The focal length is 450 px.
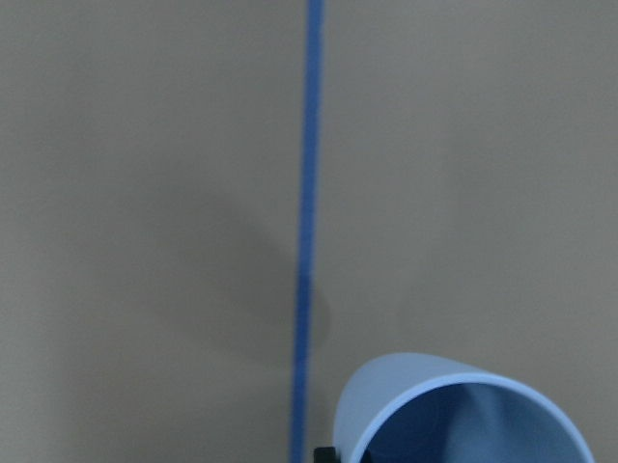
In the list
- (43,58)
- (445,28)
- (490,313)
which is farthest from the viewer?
(490,313)

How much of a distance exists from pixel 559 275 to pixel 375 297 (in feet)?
0.414

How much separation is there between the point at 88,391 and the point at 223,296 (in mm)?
90

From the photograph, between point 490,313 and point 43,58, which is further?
point 490,313

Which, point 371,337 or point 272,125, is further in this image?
point 371,337

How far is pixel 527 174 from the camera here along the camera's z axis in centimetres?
28.2

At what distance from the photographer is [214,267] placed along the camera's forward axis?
25.4 centimetres

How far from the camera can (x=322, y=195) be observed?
0.260 metres

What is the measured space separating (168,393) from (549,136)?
27.8 cm

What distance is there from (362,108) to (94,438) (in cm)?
24.1

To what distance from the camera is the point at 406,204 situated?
27.0 cm

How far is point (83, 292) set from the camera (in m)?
0.243

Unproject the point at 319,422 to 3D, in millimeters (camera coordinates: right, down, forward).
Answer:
(6, 115, 275)

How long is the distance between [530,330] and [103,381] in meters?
0.264

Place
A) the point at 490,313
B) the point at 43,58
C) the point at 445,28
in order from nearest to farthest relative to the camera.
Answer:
1. the point at 43,58
2. the point at 445,28
3. the point at 490,313

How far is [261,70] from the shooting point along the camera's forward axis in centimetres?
24.7

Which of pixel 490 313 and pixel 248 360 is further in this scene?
pixel 490 313

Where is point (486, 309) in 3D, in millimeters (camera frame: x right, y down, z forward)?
(113, 48, 287)

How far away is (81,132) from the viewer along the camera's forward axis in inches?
9.24

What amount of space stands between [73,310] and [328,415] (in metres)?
0.159

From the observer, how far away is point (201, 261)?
25.2 cm

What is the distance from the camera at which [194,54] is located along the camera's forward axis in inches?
9.45

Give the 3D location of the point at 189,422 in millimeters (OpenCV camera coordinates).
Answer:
(-69, 110, 260)
